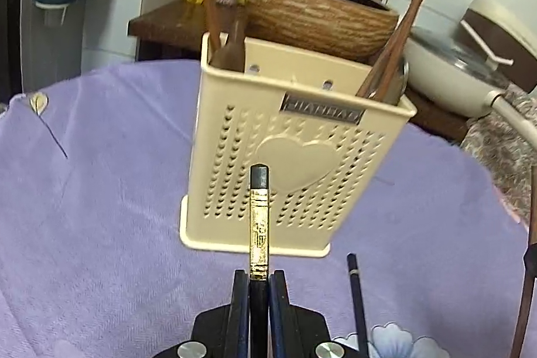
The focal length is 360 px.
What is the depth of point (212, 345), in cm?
8.4
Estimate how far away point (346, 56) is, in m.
0.743
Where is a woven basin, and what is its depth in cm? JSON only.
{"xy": [291, 9], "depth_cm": 66.8}
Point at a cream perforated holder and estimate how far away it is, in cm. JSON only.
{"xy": [291, 115], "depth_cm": 21.1}
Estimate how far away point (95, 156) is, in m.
0.333
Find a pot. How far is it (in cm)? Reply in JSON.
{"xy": [447, 72], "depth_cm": 63.9}
